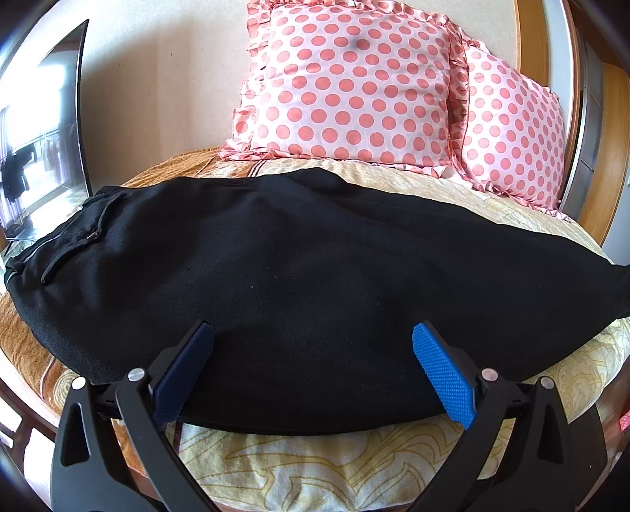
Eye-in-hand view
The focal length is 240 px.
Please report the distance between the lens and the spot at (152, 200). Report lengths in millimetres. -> 181 mm
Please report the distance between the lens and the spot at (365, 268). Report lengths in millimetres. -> 164 mm
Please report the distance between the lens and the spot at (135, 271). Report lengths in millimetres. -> 128 mm
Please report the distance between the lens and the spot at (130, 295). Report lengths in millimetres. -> 115 mm
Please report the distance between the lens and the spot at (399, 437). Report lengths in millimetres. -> 80 mm
